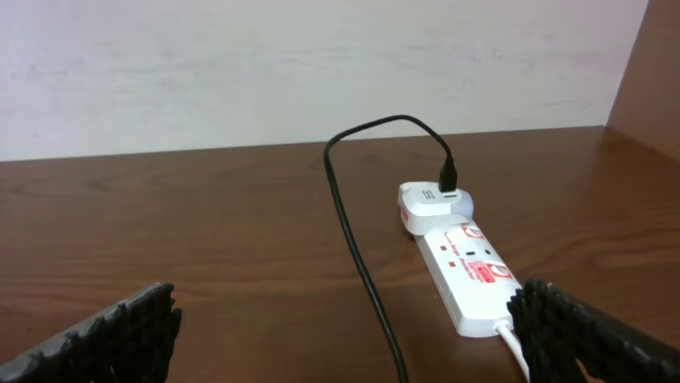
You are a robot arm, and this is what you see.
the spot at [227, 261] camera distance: 35.9 centimeters
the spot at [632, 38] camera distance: 57.9 centimeters
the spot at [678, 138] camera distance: 52.0 centimeters
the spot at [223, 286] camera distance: 32.8 centimeters
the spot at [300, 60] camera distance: 55.1 centimeters
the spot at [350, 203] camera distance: 44.1 centimeters
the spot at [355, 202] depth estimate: 44.3 centimeters
